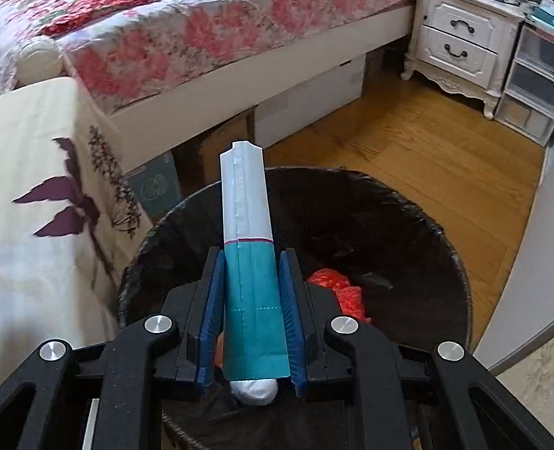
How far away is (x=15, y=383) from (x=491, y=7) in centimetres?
167.7

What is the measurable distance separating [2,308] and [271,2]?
0.893 metres

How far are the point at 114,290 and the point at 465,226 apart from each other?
1.045m

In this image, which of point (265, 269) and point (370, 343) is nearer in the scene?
point (370, 343)

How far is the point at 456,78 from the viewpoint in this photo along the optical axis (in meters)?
1.406

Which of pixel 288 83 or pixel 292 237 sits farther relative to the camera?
pixel 288 83

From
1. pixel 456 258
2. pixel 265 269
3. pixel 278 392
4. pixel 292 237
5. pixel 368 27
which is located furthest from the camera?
pixel 368 27

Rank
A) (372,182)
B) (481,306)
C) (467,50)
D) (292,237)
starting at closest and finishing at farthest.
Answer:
1. (372,182)
2. (292,237)
3. (481,306)
4. (467,50)

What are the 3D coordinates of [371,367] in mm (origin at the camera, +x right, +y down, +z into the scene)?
(20, 30, 67)

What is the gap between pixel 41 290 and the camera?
168 mm

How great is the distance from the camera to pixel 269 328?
0.354 ft

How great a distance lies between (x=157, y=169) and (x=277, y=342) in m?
0.870

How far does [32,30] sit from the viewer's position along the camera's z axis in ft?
1.548

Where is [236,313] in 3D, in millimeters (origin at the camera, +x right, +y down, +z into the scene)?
(-12, 29, 108)

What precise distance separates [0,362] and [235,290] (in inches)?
5.78

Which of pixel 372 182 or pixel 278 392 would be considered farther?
pixel 372 182

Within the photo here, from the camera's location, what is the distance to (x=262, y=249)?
0.120 meters

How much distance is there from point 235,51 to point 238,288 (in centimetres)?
82.8

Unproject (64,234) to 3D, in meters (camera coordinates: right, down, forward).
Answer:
(-0.138, 0.010, 0.197)

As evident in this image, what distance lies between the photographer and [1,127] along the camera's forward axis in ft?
0.870

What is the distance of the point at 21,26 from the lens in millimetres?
491

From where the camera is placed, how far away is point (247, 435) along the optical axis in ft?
0.707

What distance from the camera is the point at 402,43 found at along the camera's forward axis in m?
1.561
